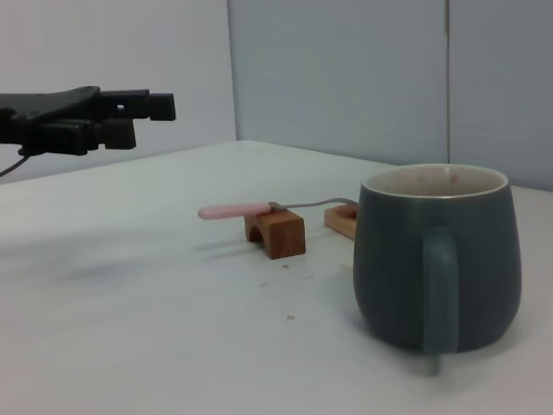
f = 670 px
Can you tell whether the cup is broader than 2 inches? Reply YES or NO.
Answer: YES.
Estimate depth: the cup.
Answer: 12.9 inches.
